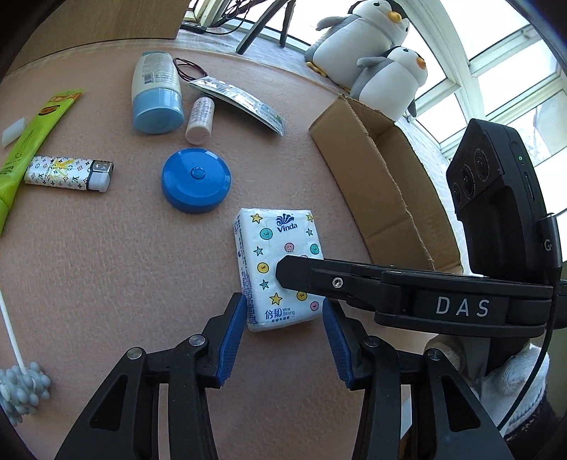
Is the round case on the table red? No, it's blue.
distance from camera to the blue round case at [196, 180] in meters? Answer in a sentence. I'd estimate 0.132 m.
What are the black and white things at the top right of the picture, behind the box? Two plush penguins.
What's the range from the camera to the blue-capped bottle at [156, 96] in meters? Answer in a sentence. That's 0.119 m.
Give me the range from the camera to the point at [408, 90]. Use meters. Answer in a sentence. The camera is 0.307 m from the point at [408, 90].
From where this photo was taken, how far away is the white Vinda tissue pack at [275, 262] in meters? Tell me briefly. Somewhere near 0.131 m.
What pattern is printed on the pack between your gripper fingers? It has colourful stars and smiley faces on a white background.
